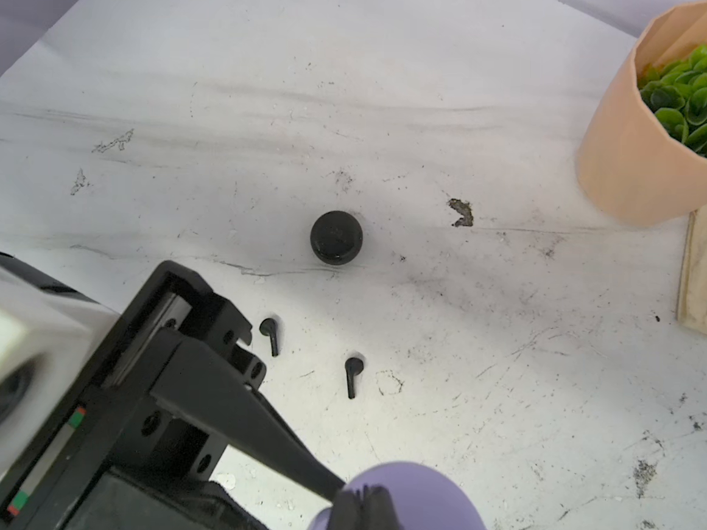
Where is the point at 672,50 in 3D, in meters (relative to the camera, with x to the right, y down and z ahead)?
(0.266, -0.167, 0.341)

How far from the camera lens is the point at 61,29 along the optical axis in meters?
0.50

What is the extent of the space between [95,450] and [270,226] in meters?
0.30

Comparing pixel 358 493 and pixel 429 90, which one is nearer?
pixel 358 493

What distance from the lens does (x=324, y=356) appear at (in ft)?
1.20

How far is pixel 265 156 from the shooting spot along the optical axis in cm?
43.2

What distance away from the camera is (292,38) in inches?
18.79

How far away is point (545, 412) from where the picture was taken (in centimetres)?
34.3

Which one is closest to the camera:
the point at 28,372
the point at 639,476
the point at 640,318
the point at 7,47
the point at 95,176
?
the point at 28,372

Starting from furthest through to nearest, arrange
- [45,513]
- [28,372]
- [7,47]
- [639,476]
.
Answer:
[7,47]
[639,476]
[45,513]
[28,372]

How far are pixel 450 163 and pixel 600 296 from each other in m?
0.18

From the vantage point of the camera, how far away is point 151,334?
14.3cm

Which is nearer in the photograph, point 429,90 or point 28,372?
point 28,372

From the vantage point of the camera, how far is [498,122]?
429mm

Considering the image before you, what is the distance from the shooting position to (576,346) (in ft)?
1.17

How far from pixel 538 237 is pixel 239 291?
0.946ft

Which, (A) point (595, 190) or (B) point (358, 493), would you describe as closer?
(B) point (358, 493)

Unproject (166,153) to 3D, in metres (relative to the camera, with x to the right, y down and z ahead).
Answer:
(-0.198, -0.111, 0.440)

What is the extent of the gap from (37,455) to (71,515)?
2.1 centimetres

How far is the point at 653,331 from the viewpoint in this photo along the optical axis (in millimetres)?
358

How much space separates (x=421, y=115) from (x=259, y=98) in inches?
6.96

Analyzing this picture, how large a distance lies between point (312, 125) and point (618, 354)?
0.36 m

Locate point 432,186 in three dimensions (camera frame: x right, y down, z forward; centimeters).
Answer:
(7.9, -7.3, 41.1)
